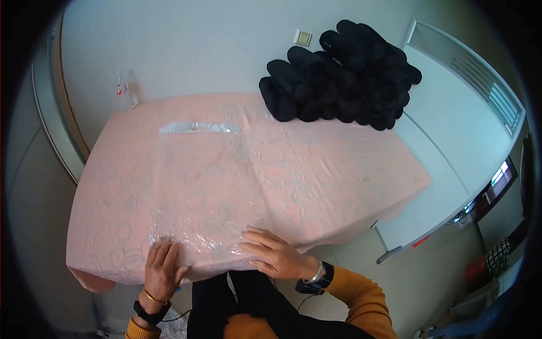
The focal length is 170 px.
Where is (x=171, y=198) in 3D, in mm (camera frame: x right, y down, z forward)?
(-253, 55, 389)

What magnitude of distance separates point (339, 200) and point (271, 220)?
22.7 centimetres

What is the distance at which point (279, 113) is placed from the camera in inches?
26.57

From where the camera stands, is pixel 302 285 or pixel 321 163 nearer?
pixel 302 285

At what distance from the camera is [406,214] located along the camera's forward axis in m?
0.994

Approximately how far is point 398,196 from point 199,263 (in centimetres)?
78.4

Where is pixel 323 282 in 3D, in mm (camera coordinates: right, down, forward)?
(113, 222, 305)

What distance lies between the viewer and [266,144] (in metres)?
0.601

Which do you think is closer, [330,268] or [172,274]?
[172,274]

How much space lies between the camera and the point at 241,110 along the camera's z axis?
70.8cm

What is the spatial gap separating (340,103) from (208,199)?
0.708 metres

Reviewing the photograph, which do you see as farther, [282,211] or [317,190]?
[317,190]

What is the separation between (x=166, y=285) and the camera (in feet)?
0.802

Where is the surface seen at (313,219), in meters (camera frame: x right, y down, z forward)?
(0.118, 0.112, 0.448)

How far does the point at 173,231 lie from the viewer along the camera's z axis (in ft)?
1.125

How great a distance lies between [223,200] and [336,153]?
18.20 inches

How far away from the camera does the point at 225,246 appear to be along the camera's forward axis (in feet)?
1.158

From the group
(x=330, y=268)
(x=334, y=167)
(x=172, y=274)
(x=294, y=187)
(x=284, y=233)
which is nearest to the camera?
(x=172, y=274)

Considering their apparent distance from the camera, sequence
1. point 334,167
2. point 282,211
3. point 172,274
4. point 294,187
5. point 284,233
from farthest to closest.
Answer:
point 334,167 → point 294,187 → point 282,211 → point 284,233 → point 172,274

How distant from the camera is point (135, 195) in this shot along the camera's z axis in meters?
0.365

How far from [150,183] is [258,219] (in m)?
0.315

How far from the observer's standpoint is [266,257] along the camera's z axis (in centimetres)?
30.5

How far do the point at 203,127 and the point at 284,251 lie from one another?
19.25 inches
